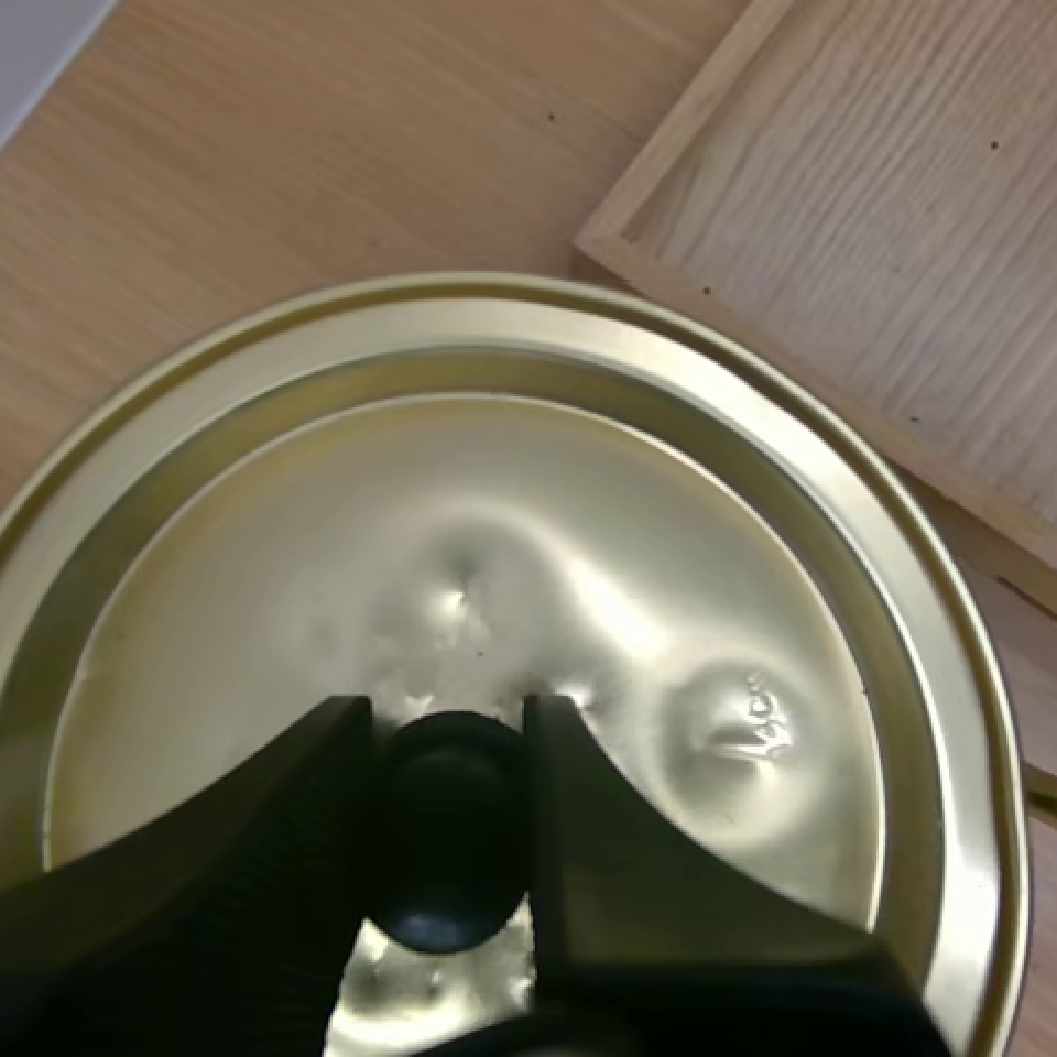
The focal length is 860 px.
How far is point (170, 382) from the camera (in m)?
0.137
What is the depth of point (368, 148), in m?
0.227
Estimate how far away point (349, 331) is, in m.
0.138
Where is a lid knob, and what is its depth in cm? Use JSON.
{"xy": [450, 857], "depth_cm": 11.2}
